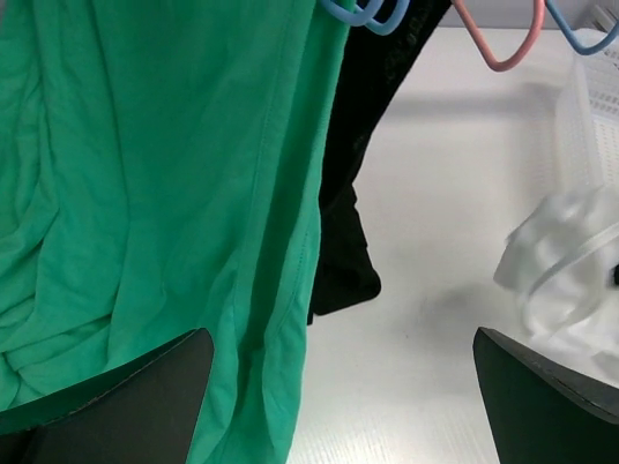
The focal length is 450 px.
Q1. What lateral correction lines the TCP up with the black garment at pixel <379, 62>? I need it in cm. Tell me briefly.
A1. Probably 2.3 centimetres to the right.

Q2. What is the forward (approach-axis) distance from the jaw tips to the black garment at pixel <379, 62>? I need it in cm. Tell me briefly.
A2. The black garment at pixel <379, 62> is 21.7 centimetres ahead.

